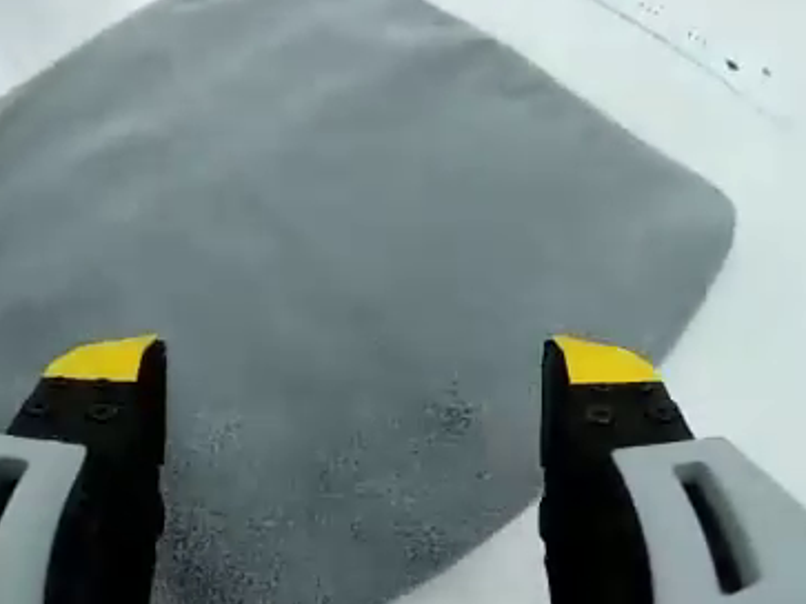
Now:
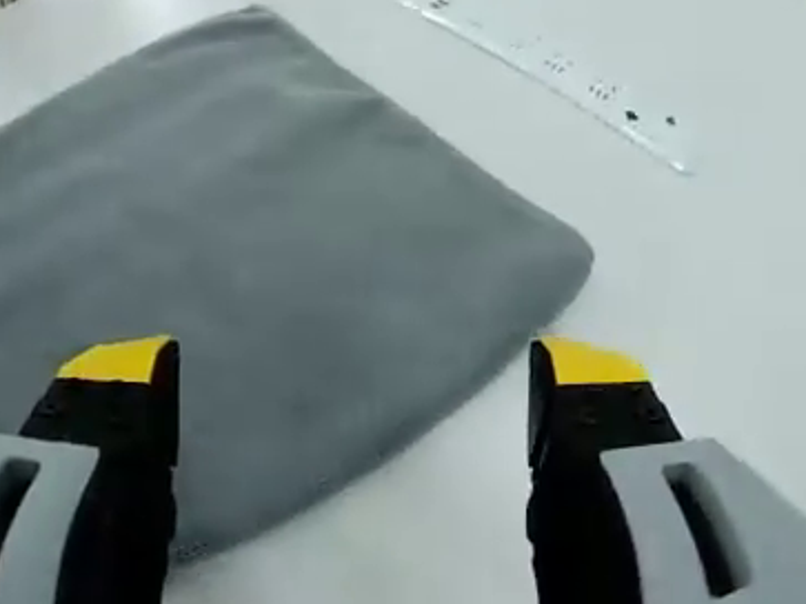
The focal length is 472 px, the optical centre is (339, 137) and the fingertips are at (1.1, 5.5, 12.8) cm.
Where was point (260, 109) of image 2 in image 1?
[335, 51]
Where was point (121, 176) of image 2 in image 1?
[166, 140]
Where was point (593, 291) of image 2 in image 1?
[736, 253]
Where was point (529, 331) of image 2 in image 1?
[684, 302]
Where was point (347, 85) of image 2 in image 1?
[440, 22]
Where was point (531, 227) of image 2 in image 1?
[675, 186]
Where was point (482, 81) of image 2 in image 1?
[582, 21]
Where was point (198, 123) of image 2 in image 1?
[259, 71]
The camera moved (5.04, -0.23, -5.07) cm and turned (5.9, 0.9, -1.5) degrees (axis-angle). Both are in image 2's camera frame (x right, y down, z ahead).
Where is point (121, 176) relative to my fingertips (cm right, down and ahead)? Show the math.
Same point in image 1: (166, 140)
Lens distortion: too large to triangulate
Estimated depth ≈ 28.5 cm
Right of the camera ≈ -14.3 cm
Down from the camera ≈ 2.6 cm
From the fingertips = (right, down, depth) - fingertips = (-14.3, 2.6, 28.5) - (1.1, 5.5, 12.8) = (-15.4, -2.9, 15.7) cm
Between the fingers? no
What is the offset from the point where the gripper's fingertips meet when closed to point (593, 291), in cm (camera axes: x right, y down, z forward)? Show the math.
Same point in image 1: (736, 253)
Lens distortion: too large to triangulate
Estimated depth ≈ 20.2 cm
Right of the camera ≈ 12.7 cm
Down from the camera ≈ 7.7 cm
From the fingertips = (right, down, depth) - fingertips = (12.7, 7.7, 20.2) - (1.1, 5.5, 12.8) = (11.6, 2.2, 7.4) cm
Between the fingers? no
